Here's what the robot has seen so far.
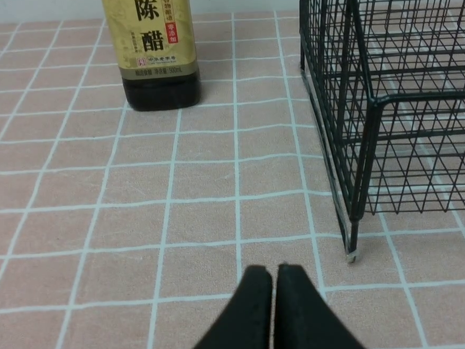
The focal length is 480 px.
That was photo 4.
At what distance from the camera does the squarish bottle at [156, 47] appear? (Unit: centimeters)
35.9cm
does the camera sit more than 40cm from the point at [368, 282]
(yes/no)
No
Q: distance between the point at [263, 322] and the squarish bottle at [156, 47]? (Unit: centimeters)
30.5cm
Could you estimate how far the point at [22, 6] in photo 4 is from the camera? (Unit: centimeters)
54.3cm
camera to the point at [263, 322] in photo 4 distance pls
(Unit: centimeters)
8.6cm
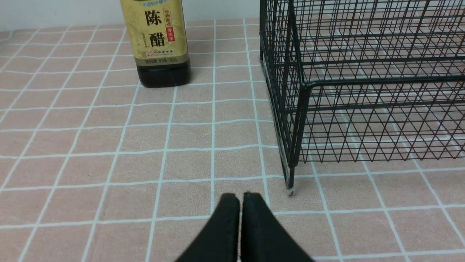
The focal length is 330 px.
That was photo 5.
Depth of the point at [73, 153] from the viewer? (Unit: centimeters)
30.2cm
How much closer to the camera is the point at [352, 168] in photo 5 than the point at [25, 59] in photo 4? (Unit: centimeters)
19.2cm
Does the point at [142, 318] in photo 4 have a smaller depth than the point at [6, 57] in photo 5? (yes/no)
Yes
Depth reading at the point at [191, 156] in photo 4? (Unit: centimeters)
34.5cm
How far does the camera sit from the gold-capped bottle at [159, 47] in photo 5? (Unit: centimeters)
35.6cm
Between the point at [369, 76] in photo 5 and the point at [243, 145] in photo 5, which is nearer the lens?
The point at [243, 145] in photo 5
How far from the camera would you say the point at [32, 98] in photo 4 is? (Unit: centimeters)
42.1cm
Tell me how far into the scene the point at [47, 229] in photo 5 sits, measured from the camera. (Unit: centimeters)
24.0cm
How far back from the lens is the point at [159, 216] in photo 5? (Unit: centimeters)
25.0cm
